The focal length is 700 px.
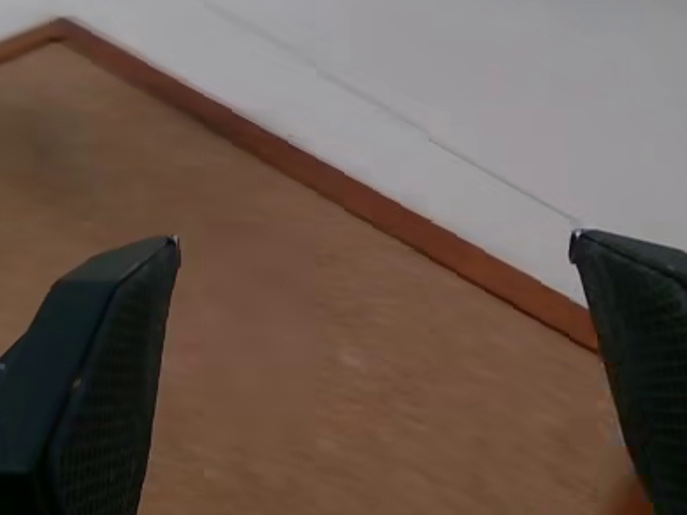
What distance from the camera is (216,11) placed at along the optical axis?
1.421ft

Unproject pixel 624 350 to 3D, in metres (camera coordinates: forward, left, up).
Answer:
(0.093, -0.036, -0.012)

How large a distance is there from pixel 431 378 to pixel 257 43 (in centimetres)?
25.0

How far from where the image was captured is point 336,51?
0.413m

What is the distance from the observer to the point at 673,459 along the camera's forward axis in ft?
0.264

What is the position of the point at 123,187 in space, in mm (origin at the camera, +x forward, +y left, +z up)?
(305, 99, 31)

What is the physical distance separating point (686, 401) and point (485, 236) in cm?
23.8

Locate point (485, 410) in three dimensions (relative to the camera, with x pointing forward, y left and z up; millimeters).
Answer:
(247, -49, -53)

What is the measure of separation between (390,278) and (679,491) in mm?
206

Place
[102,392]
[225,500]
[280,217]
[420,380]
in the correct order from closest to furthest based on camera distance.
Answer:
[102,392], [225,500], [420,380], [280,217]

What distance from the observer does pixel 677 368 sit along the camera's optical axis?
79 millimetres

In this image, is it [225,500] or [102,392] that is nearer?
[102,392]

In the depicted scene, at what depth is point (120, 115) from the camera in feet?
1.120

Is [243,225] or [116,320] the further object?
[243,225]

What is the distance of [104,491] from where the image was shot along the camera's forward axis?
0.070 meters

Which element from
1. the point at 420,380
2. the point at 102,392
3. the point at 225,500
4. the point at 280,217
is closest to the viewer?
the point at 102,392

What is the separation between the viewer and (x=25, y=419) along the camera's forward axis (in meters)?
0.060

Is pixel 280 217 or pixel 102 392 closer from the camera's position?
pixel 102 392

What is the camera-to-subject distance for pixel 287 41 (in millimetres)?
417

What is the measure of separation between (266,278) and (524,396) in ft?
0.346

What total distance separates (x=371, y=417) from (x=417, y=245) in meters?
0.085

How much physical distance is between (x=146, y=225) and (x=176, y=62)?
14.0cm

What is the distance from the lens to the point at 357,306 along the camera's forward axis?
0.273m
